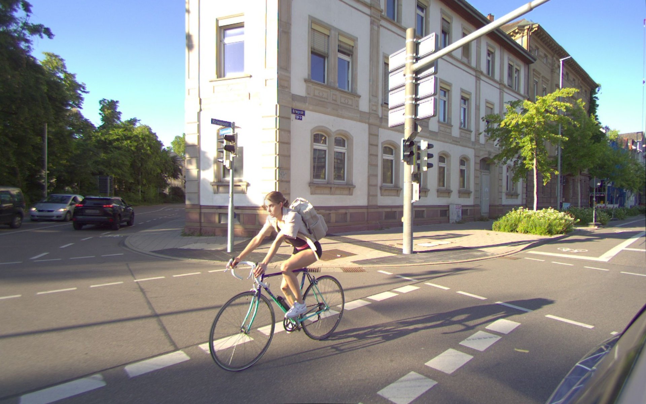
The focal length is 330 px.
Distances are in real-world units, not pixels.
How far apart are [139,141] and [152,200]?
45.6 feet

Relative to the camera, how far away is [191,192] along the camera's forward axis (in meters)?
12.5

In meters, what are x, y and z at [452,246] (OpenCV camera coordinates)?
(4.20, 1.46, 10.48)

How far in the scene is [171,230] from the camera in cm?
1399

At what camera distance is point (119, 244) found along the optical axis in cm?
1095

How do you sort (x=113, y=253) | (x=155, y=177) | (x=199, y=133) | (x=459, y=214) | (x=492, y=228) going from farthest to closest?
1. (x=155, y=177)
2. (x=459, y=214)
3. (x=492, y=228)
4. (x=199, y=133)
5. (x=113, y=253)

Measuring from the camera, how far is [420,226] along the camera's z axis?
51.0 ft

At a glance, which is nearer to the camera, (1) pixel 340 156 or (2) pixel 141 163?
(1) pixel 340 156

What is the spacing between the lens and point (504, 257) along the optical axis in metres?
9.07

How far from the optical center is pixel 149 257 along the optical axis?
870 centimetres

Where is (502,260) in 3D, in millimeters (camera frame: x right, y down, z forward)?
(4673, 1525, 8492)

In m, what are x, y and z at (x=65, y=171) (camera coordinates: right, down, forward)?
(-27.42, -2.72, 36.12)

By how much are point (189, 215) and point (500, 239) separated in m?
11.4

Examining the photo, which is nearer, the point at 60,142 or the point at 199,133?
the point at 199,133

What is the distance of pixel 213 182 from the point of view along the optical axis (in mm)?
12118

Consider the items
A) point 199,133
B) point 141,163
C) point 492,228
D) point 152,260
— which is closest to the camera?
point 152,260

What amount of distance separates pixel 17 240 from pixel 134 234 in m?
3.39

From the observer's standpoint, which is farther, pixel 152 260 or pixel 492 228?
pixel 492 228

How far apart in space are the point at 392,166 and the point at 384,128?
1968 mm

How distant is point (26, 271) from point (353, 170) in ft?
34.4

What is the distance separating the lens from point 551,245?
36.8ft

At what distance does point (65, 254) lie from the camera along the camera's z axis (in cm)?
892

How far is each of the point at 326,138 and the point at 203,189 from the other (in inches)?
196
